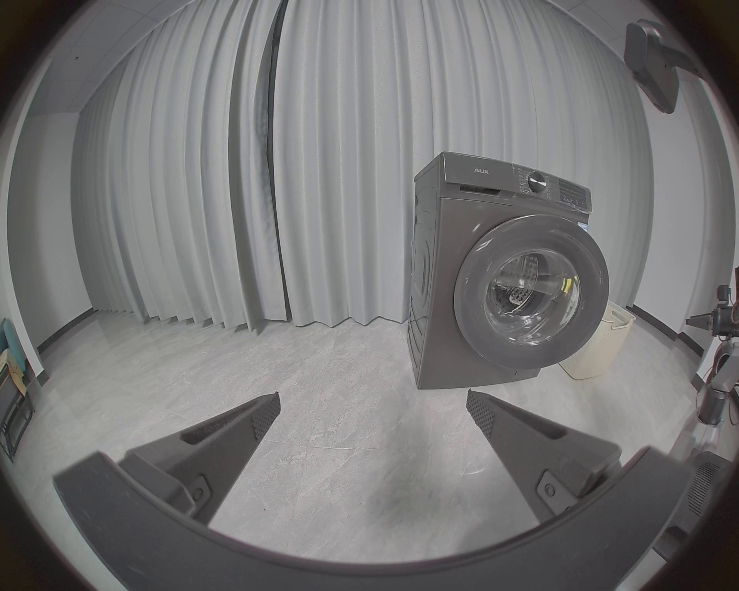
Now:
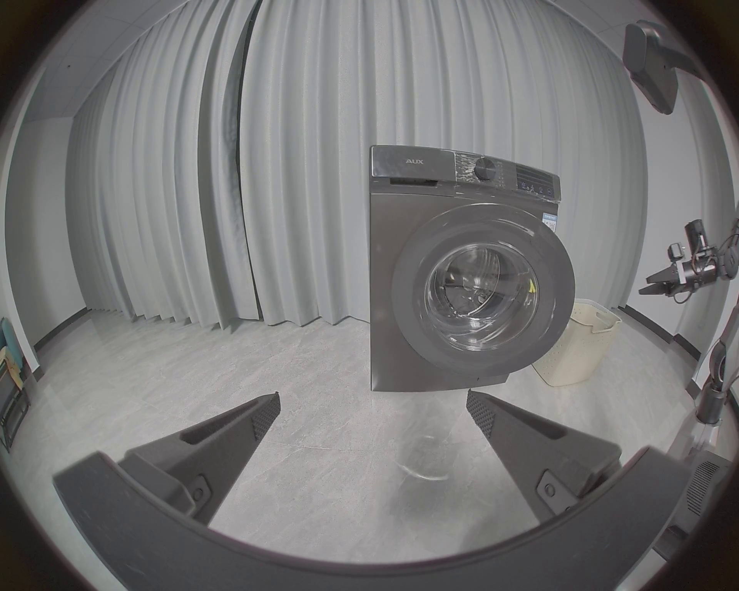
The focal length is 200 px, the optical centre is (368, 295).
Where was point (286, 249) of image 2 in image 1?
[321, 248]
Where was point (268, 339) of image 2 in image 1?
[300, 341]
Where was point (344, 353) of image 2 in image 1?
[382, 354]
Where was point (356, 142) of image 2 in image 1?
[395, 145]
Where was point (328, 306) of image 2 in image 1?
[362, 307]
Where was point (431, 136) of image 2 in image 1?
[464, 142]
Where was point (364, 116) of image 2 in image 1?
[403, 119]
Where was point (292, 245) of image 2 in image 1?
[327, 245]
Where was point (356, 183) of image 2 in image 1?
[394, 185]
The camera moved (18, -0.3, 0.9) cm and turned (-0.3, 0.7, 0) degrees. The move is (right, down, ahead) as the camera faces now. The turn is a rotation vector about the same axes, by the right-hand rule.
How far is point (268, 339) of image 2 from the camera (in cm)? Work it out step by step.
Same point in image 1: (300, 341)
Lens distortion: too large to triangulate
Estimated depth ≈ 107.8 cm
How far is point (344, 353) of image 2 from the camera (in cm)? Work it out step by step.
Same point in image 1: (382, 354)
Lens distortion: small
Corrected for the turn = (382, 354) rotated by (0.3, -0.7, 0) degrees = (380, 353)
Parallax in x = 380 − 344 = 36 px
Pixels from centre = 380 − 368 = 12 px
Depth = (focal length × move right − pixels from centre × move ahead) / parallax = (200 × 18 − 12 × 0.9) / 36 = (3600 − 10.8) / 36 = 3589.2 / 36 = 99.7 cm
